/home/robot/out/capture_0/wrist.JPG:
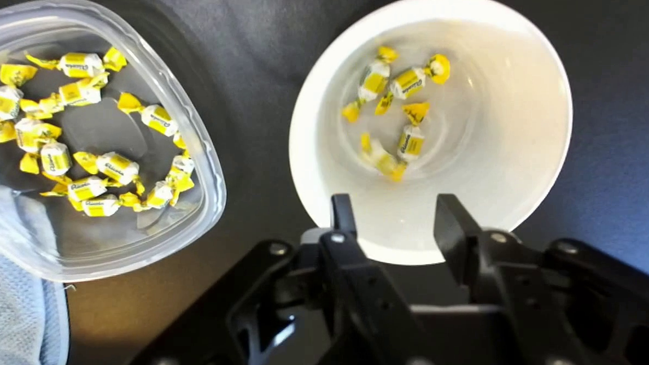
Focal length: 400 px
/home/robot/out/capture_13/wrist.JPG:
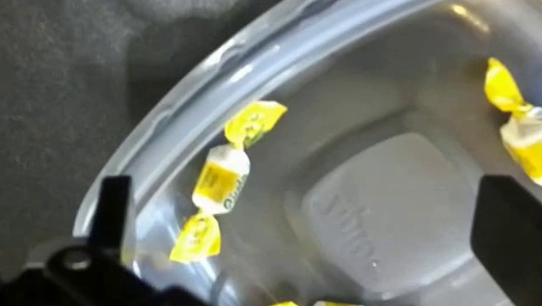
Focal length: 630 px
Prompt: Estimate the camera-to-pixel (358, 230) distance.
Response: The distance between the lens and pixel (358, 230) is 228 mm.

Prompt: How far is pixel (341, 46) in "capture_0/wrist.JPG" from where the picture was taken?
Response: Measured from the camera, pixel (341, 46) in "capture_0/wrist.JPG" is 209 mm away.

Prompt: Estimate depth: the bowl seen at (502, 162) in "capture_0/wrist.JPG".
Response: Seen from the camera, the bowl seen at (502, 162) in "capture_0/wrist.JPG" lies at a depth of 267 mm.

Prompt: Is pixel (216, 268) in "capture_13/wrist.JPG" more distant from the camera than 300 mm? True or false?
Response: False

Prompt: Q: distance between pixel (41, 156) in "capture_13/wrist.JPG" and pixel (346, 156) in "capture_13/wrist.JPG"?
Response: In the real scene, pixel (41, 156) in "capture_13/wrist.JPG" and pixel (346, 156) in "capture_13/wrist.JPG" are separated by 108 mm, point to point.

